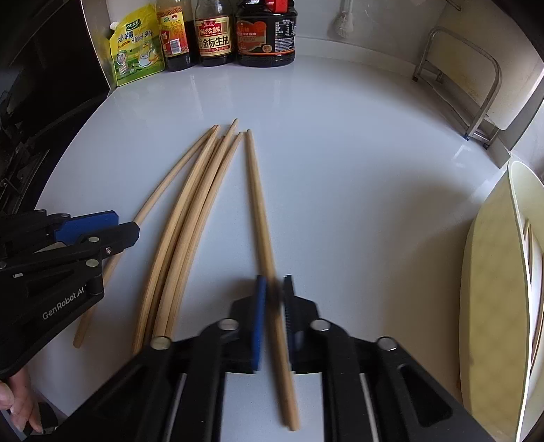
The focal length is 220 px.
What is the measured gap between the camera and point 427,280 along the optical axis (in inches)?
4.98

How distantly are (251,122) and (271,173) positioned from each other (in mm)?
75

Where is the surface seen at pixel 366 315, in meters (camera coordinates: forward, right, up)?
(0.117, 0.060, -0.059)

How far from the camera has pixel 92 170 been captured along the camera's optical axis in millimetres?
182

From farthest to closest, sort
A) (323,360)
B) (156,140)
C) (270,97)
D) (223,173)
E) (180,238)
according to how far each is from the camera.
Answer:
1. (270,97)
2. (156,140)
3. (223,173)
4. (180,238)
5. (323,360)

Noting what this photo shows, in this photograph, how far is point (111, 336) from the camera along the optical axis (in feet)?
0.340

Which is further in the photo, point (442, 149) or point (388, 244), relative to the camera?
point (442, 149)

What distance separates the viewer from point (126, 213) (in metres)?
0.153

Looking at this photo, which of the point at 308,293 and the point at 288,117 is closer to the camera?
the point at 308,293

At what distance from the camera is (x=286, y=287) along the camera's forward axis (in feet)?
0.356

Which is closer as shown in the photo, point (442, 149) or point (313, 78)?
point (442, 149)

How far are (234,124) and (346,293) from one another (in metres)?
0.177

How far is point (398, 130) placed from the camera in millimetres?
214

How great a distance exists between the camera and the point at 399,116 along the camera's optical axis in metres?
0.233

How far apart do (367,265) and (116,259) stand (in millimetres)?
184

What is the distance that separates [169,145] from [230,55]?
0.805 feet

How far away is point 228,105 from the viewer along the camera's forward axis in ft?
0.737

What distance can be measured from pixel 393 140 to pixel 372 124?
0.103ft

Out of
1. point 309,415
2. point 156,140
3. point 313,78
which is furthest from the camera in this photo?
point 313,78

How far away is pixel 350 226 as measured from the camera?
0.148 m

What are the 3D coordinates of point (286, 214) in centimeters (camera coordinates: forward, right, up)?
(15.2, 1.0, 0.4)

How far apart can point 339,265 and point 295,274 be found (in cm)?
3.0

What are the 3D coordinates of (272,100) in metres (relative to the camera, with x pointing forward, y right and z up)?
(0.229, 0.001, 0.144)
